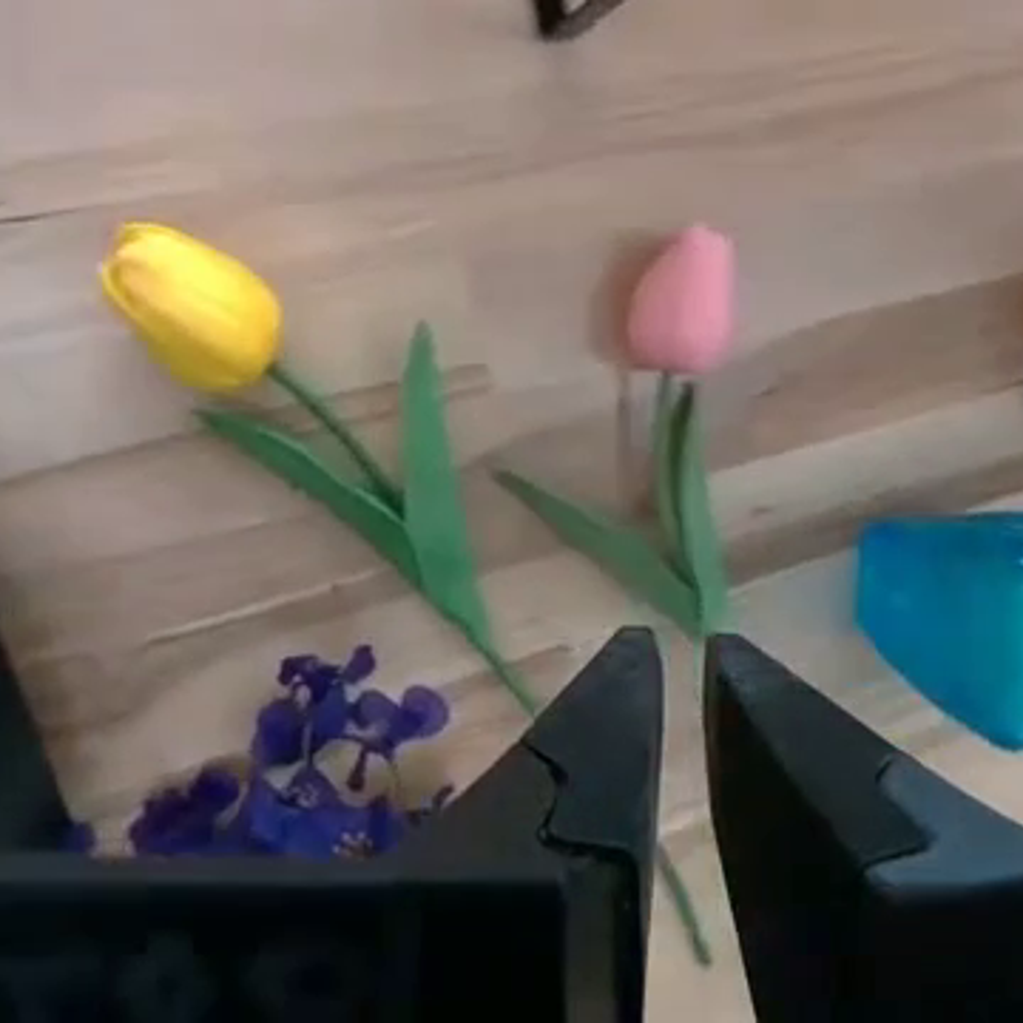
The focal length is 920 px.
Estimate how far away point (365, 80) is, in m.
0.260
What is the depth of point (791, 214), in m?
0.316
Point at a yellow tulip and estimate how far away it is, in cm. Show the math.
Location: (194, 302)
Opposite edges: (152, 353), (228, 257)
Apparent size = sqrt((228 - 152)**2 + (353 - 257)**2) = 122 px
Real size ~ 3.1 cm
Distance from the camera = focal length * real size / apparent size = 920 * 3.1 / 122 = 23.4 cm
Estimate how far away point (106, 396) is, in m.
0.252
